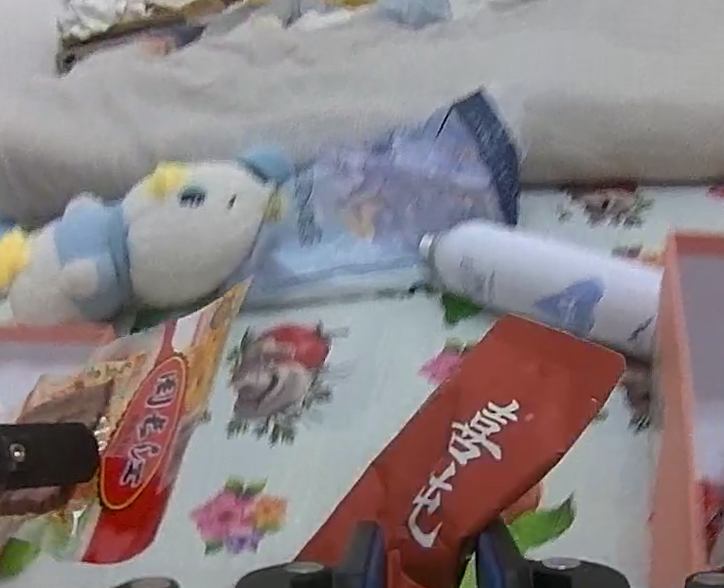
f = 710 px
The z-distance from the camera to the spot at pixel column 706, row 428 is 38.7 centimeters.
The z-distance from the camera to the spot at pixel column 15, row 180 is 76.8 centimeters.
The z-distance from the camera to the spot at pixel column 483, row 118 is 54.6 centimeters.
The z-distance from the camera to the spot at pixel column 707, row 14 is 76.6 centimeters.
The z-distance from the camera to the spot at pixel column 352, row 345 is 50.8 centimeters.
